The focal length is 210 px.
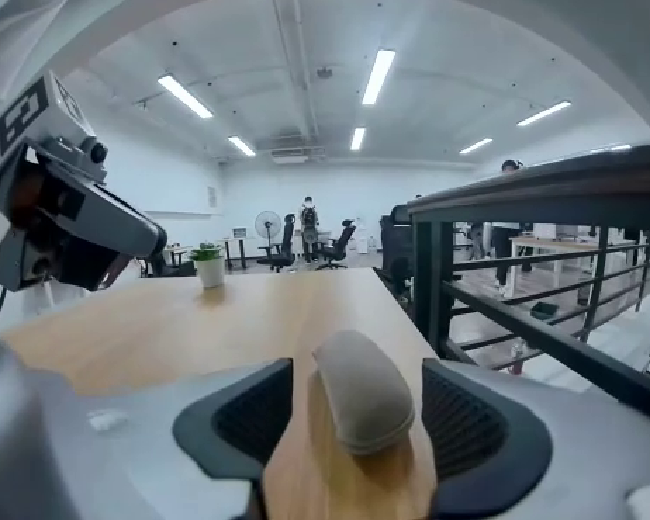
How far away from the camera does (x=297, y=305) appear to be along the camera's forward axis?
0.531 m

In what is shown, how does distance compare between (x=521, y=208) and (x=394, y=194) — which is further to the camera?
(x=394, y=194)

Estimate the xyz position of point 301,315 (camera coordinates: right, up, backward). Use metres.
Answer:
(-0.053, -0.125, -0.474)

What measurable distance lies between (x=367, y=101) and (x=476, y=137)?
13.452ft

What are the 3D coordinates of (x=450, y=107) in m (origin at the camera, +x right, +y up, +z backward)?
(2.658, 3.395, -3.520)

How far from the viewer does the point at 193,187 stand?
4.746 metres

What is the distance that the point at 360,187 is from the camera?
5.671 m

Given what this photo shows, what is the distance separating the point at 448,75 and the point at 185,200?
231.83 inches

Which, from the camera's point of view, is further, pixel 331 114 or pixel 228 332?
pixel 331 114

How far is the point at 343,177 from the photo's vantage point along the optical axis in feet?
18.632

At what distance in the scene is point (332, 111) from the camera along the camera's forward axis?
416.1 centimetres

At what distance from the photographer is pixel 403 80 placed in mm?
2898

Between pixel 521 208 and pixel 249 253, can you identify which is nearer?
pixel 521 208

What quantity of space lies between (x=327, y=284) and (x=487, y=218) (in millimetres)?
500

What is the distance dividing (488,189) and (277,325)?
474mm

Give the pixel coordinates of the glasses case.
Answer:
[365, 405]

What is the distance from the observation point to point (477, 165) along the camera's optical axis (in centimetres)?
499.2

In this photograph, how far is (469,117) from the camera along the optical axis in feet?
12.342
